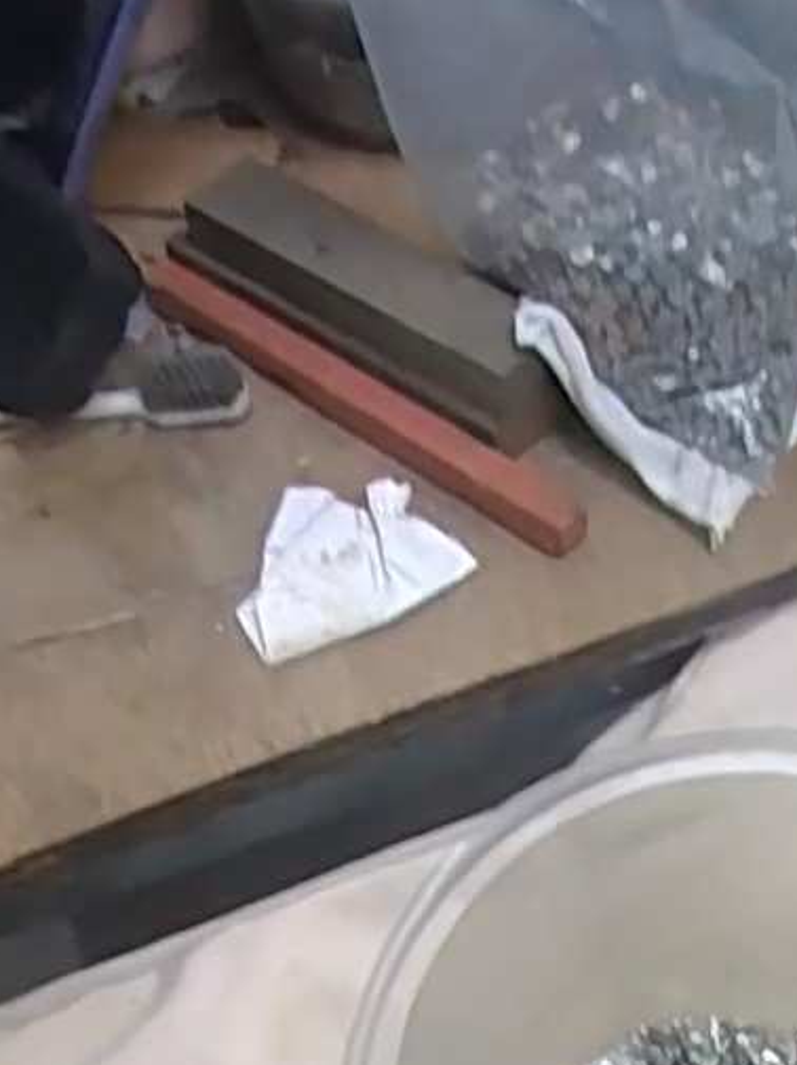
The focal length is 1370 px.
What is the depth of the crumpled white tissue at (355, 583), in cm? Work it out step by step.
Edge pixels: (243, 635), (469, 549)
Physical size: about 5.8 cm
Apparent size = sqrt((469 - 243)^2 + (635 - 549)^2) = 242 px
Depth = focal length * physical size / apparent size = 1370 * 5.8 / 242 = 32.8 cm
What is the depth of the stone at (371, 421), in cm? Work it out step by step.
Edge pixels: (149, 262), (583, 538)
Physical size: about 13.3 cm
Apparent size = sqrt((583 - 149)^2 + (538 - 262)^2) = 514 px
Depth = focal length * physical size / apparent size = 1370 * 13.3 / 514 = 35.4 cm
